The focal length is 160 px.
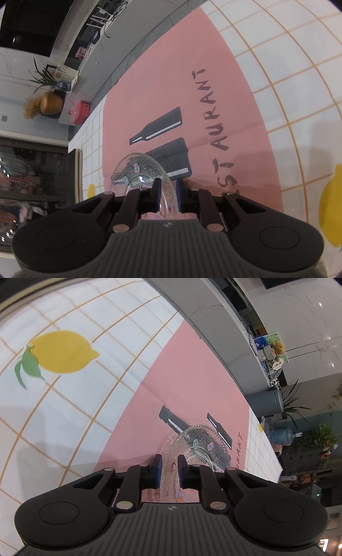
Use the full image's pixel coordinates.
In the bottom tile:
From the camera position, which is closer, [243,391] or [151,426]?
[151,426]

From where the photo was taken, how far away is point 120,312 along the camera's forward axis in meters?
0.17

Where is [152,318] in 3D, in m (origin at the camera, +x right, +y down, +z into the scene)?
(-0.030, -0.161, 0.213)

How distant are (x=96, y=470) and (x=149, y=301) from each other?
0.871 ft

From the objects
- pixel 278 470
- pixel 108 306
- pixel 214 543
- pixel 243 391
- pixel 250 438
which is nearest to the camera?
pixel 214 543

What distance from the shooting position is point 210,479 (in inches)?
3.31

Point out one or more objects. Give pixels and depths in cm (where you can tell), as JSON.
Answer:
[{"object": "pink placemat", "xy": [192, 374], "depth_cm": 25.6}, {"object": "clear glass plate", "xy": [201, 449]}]

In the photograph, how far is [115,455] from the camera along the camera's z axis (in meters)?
0.14

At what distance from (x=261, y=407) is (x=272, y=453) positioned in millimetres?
930

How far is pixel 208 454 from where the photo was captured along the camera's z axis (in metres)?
0.21

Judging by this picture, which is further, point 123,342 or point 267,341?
point 267,341

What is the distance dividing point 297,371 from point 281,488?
1914 millimetres

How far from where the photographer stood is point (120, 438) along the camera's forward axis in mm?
152

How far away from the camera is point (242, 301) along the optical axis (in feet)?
3.44

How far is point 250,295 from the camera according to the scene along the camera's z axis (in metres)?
0.90

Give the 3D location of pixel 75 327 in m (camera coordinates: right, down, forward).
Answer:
(-0.104, -0.101, 0.127)

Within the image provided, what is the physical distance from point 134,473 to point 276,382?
70.36 inches

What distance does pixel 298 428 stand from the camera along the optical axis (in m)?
1.98
